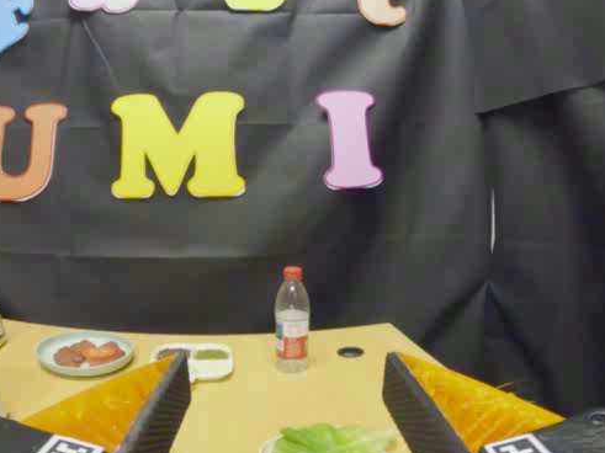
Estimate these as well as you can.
Input: Camera-to-leafy greens near column 327, row 452 range? Tell me briefly.
Output: That's 42.3 centimetres.
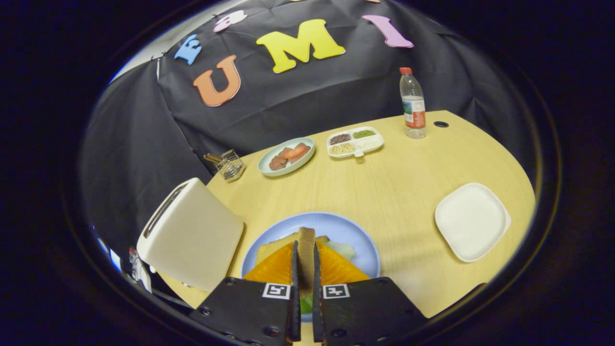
Input: Camera-to-wooden table near column 399, row 192 range? Tell me briefly.
Output: That's 25.2 centimetres.
